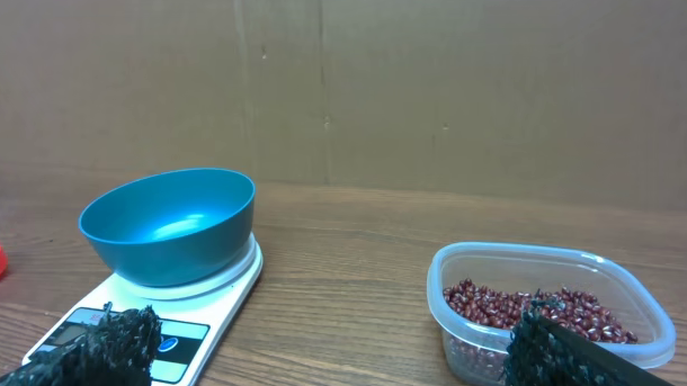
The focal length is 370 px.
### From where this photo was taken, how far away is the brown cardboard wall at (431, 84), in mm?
545mm

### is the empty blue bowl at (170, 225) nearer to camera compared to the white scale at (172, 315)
No

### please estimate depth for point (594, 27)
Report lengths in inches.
18.6in

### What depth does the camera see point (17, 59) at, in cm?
69.6cm

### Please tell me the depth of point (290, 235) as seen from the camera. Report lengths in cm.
50.0cm

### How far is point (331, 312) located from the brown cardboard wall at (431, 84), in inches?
14.3in

